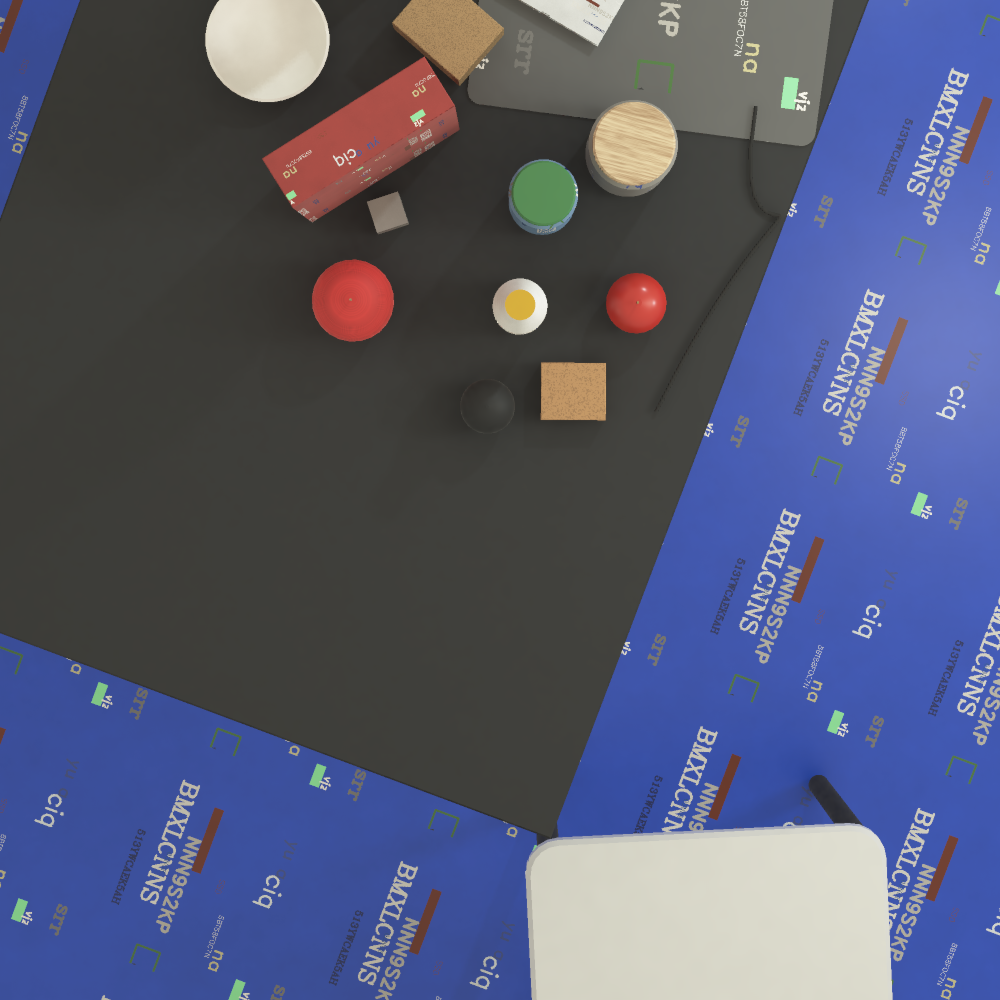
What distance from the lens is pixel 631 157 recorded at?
2710 mm

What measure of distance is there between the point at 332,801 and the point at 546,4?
4.517ft

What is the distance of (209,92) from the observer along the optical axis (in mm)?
2849

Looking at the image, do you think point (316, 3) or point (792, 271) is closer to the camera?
point (316, 3)

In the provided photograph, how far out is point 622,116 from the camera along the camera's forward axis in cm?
270.8

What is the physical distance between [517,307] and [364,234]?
238mm

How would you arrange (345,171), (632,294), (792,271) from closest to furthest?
(345,171) < (632,294) < (792,271)

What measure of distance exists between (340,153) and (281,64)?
29.1cm

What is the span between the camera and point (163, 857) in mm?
3812

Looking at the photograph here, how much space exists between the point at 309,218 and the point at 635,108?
1.157 feet

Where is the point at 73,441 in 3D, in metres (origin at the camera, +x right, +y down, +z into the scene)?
(-0.444, -0.061, 2.867)

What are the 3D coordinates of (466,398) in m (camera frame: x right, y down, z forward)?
(-0.034, -0.104, 2.818)

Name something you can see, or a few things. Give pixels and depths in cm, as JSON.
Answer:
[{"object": "box", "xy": [364, 141], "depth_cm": 259.1}]

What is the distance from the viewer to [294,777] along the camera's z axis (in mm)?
3806

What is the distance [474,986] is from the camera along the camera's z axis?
382.0cm

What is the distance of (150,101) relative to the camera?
284.9cm

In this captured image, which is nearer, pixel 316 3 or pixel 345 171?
pixel 345 171

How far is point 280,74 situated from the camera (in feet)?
9.33
